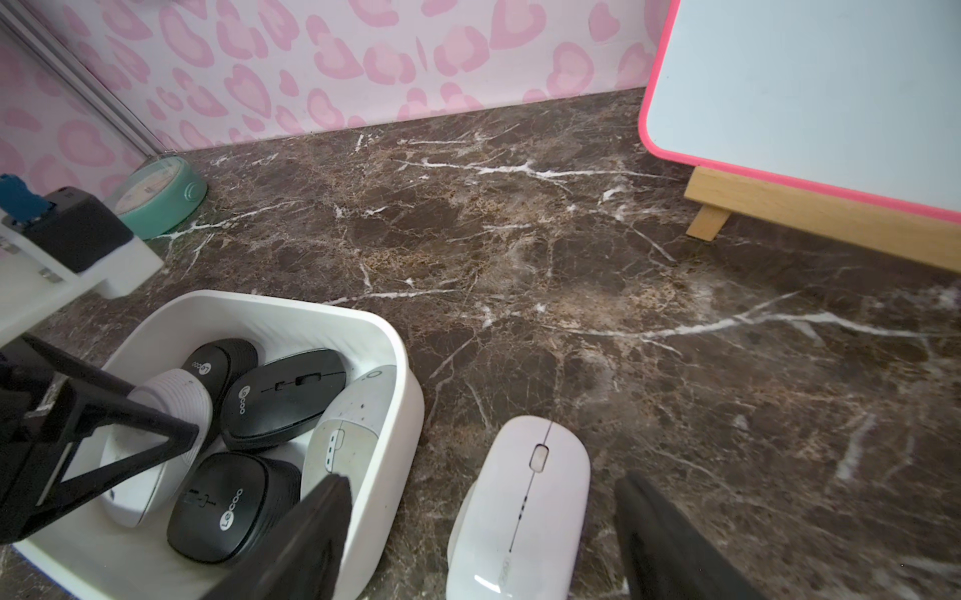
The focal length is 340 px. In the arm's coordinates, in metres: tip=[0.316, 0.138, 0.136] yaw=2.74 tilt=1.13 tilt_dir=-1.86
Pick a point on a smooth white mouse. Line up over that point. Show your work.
Smooth white mouse: pixel (515, 536)
Spot straight below the gripper: (521, 530)
Gap right in the image ≈ -0.003 m
Gap up in the image ≈ -0.002 m
Image right, in the arm's axes = (cos(yaw), sin(yaw)) = (cos(2.74), sin(2.74)) = (-0.920, 0.391)
Image up, in the arm's axes = (-sin(yaw), cos(yaw)) = (-0.391, -0.920)
Move = gap right × image right + gap up × image up = -0.003 × (-0.920, 0.391) + (-0.002) × (-0.391, -0.920) = (0.004, 0.001) m
Target = tip + move = (0.316, 0.138) + (0.004, 0.001) = (0.320, 0.139) m
Distance to move = √(0.004² + 0.001²) = 0.004 m
Lined up before the move (within 0.02 m)? 0.004 < 0.02, so yes
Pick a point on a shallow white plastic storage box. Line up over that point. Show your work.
Shallow white plastic storage box: pixel (101, 559)
Spot straight below the gripper: (521, 530)
Gap right in the image ≈ -0.243 m
Gap up in the image ≈ -0.011 m
Image right, in the arm's axes = (cos(yaw), sin(yaw)) = (cos(2.74), sin(2.74)) = (-0.920, 0.391)
Image up, in the arm's axes = (-sin(yaw), cos(yaw)) = (-0.391, -0.920)
Move = gap right × image right + gap up × image up = -0.243 × (-0.920, 0.391) + (-0.011) × (-0.391, -0.920) = (0.228, -0.085) m
Target = tip + move = (0.316, 0.138) + (0.228, -0.085) = (0.544, 0.053) m
Distance to move = √(0.228² + (-0.085)²) = 0.243 m
Lined up before the move (within 0.02 m)? 0.243 ≥ 0.02, so no
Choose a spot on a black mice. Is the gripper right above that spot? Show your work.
Black mice: pixel (278, 398)
Spot straight below the gripper: (521, 530)
Gap right in the image ≈ -0.170 m
Gap up in the image ≈ 0.077 m
Image right, in the arm's axes = (cos(yaw), sin(yaw)) = (cos(2.74), sin(2.74)) = (-0.920, 0.391)
Image up, in the arm's axes = (-sin(yaw), cos(yaw)) = (-0.391, -0.920)
Move = gap right × image right + gap up × image up = -0.170 × (-0.920, 0.391) + 0.077 × (-0.391, -0.920) = (0.126, -0.137) m
Target = tip + move = (0.316, 0.138) + (0.126, -0.137) = (0.442, 0.001) m
Distance to move = √(0.126² + (-0.137)²) = 0.186 m
Lined up (within 0.02 m)? 0.186 ≥ 0.02, so no
